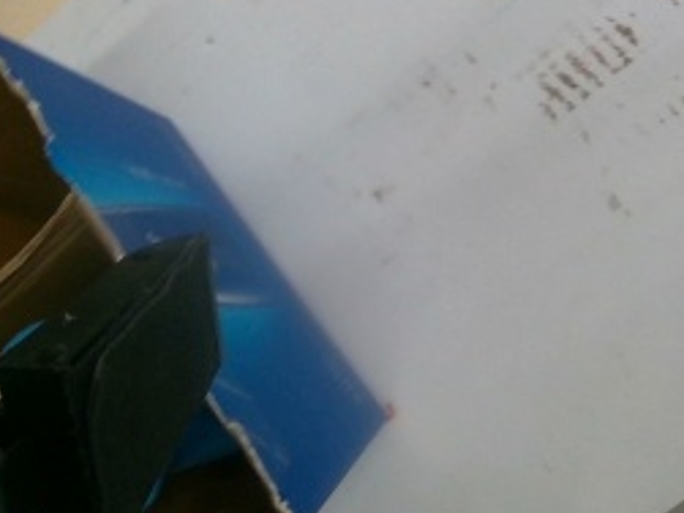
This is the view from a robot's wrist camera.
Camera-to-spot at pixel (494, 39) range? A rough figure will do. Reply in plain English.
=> About 357 mm.
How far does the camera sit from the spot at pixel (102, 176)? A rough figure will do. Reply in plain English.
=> 260 mm or so.
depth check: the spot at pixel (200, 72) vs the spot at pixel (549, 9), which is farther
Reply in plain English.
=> The spot at pixel (200, 72) is more distant.
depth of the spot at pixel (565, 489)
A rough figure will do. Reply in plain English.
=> About 344 mm.
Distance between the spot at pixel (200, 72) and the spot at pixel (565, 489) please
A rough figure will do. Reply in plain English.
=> I get 353 mm.
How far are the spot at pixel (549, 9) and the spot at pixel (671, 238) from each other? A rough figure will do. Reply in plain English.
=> approx 158 mm
